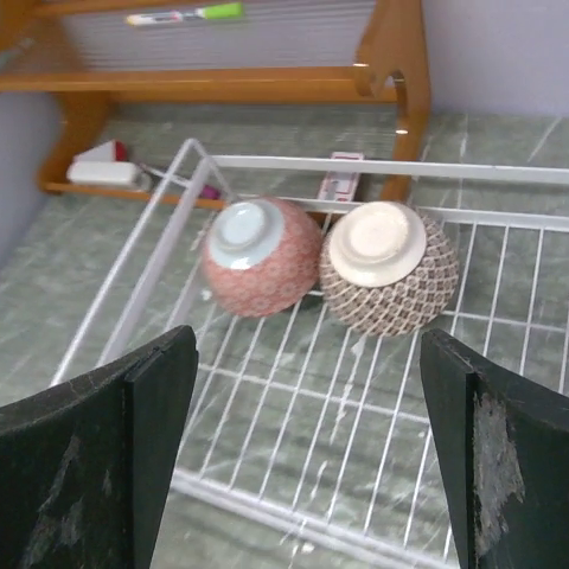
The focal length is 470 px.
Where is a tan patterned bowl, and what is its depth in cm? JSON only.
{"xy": [389, 263], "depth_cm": 33.2}
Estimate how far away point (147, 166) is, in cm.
61.2
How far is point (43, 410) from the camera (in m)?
0.079
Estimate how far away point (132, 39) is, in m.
0.565
